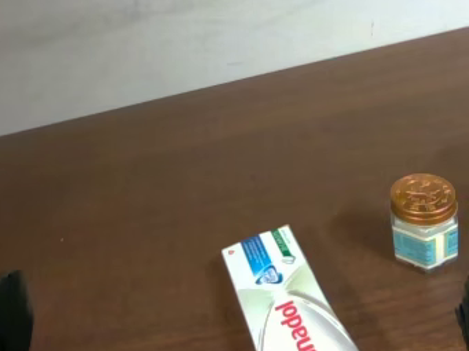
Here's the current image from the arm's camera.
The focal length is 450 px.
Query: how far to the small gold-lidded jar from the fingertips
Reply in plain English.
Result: 21.1 cm.
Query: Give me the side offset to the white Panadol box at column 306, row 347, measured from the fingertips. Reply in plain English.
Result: Best guess: 3.0 cm to the right.
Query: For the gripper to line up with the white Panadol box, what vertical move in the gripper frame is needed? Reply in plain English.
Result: Around 13.1 cm down, I think.
